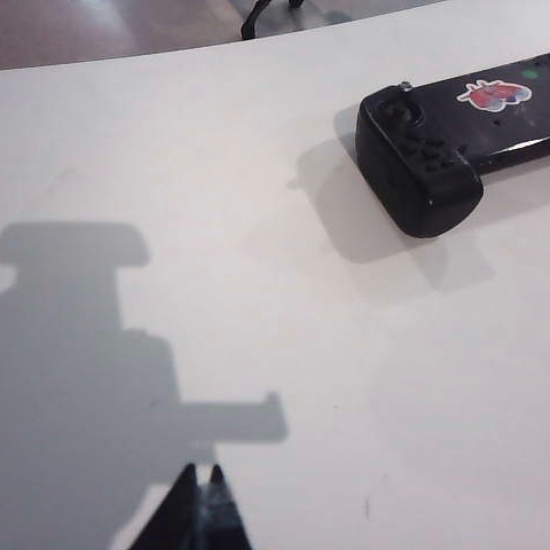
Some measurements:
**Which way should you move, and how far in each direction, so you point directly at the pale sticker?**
The offset is 171mm to the right and 14mm up.

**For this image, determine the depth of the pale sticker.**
The pale sticker sits about 358mm away.

